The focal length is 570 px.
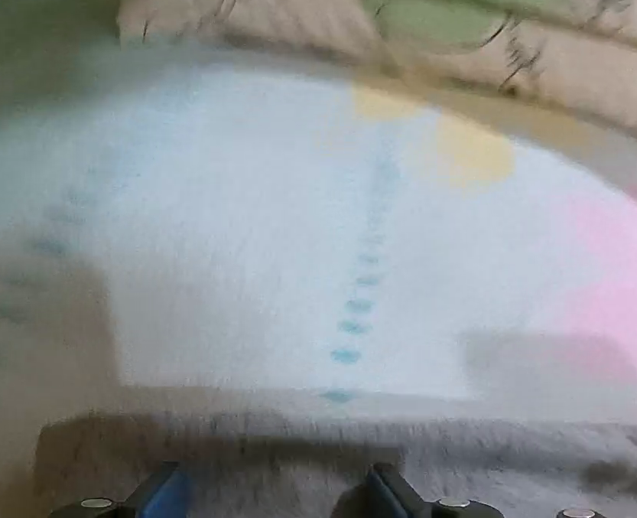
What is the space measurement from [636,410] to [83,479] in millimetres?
195

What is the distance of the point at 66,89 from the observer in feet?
1.016

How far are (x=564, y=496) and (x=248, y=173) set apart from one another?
0.192 metres

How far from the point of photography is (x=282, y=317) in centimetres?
19.7

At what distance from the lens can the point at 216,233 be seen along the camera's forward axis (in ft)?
0.745

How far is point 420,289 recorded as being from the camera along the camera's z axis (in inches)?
8.76

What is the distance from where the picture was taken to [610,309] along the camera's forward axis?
0.789ft

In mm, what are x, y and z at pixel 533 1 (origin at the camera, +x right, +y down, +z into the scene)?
(177, -217, 415)

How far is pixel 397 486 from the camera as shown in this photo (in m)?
0.119

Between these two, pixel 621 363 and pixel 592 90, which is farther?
pixel 592 90

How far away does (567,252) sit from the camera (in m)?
0.269

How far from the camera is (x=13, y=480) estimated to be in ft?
0.412

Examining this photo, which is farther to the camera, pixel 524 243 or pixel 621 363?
pixel 524 243

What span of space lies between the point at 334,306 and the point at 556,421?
0.286ft

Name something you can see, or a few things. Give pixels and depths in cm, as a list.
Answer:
- pastel bedsheet [284,234]: 23.4 cm

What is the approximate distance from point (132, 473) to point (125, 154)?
0.566 feet

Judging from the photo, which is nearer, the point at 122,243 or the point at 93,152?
the point at 122,243

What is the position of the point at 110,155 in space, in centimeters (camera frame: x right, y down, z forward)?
(-9.8, -5.2, 26.0)
